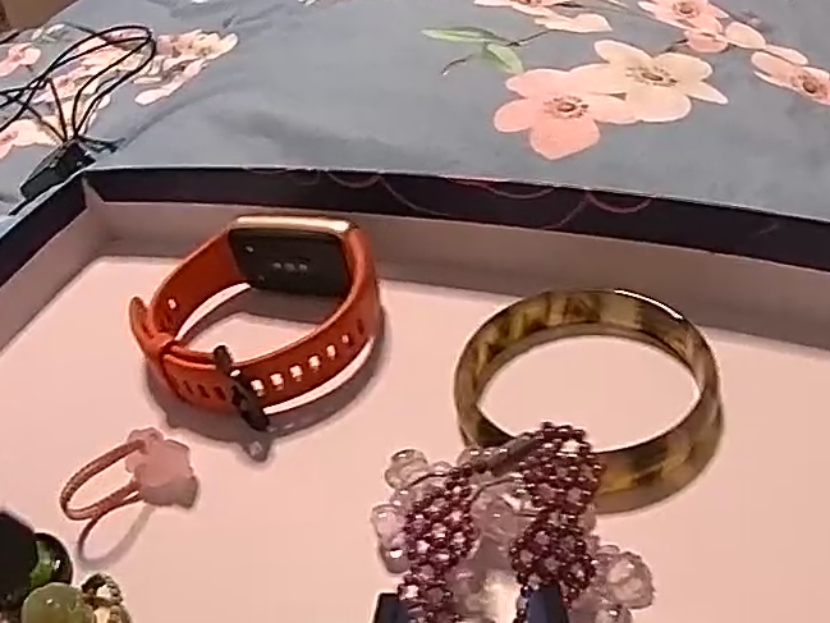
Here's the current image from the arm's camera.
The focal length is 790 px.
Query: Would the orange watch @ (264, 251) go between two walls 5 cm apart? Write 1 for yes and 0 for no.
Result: 0
